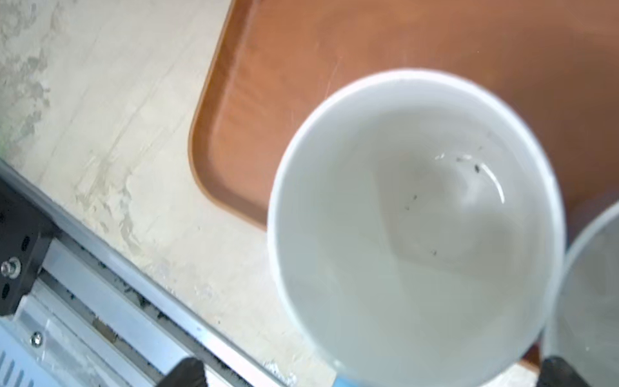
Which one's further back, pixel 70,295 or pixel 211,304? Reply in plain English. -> It's pixel 70,295.
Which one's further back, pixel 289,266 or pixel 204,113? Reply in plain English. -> It's pixel 204,113.
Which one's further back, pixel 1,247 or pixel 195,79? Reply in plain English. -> It's pixel 1,247.
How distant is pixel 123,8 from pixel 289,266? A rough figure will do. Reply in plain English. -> Best guess: 26 centimeters.
